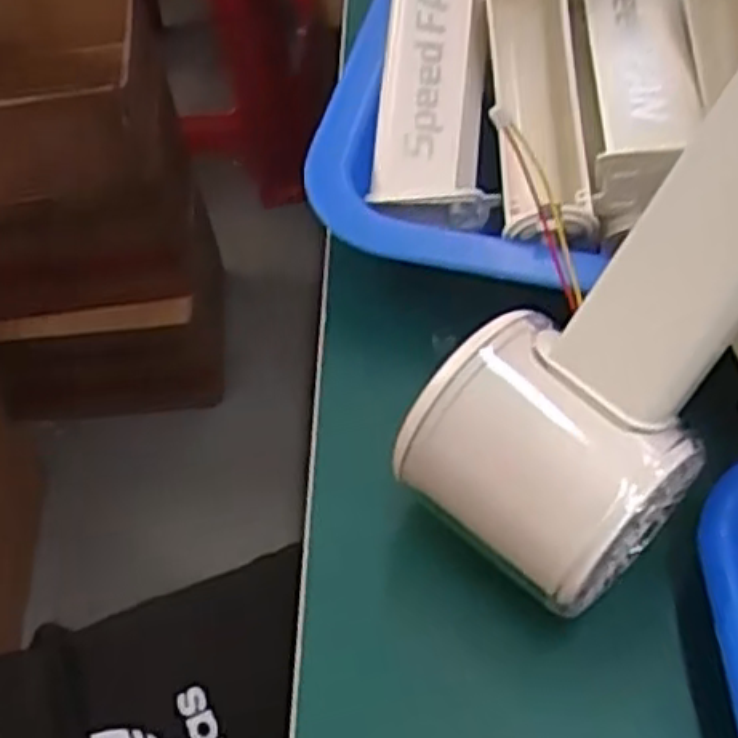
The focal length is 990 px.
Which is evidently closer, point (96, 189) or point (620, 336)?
point (620, 336)

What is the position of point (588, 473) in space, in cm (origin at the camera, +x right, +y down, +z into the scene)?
(5.3, 2.5, 24.3)

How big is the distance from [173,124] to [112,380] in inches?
12.46

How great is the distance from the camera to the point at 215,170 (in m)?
1.226

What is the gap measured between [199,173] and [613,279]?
41.38 inches

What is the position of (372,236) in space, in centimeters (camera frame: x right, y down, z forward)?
(0.1, -4.1, 30.7)

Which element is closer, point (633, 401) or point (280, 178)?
point (633, 401)

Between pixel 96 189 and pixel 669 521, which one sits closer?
pixel 669 521

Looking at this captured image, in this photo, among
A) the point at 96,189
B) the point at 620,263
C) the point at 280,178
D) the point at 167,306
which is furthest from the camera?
the point at 280,178

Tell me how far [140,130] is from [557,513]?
65.3 cm

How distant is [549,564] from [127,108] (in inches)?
25.46

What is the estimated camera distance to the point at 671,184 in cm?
22.6

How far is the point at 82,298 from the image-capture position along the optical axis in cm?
98.5

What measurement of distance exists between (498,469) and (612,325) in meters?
0.045

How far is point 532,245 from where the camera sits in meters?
0.295

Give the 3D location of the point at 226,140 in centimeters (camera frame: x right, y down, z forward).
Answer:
(-17.3, -27.9, 119.0)

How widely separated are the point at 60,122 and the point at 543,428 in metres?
0.665

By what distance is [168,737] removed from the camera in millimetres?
416

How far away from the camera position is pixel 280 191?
1.293 m

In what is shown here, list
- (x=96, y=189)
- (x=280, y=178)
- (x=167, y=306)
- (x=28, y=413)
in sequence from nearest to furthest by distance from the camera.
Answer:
(x=96, y=189) → (x=167, y=306) → (x=28, y=413) → (x=280, y=178)

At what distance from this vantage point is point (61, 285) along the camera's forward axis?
38.04 inches

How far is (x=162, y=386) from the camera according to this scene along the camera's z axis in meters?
1.064

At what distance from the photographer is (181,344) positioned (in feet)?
3.297
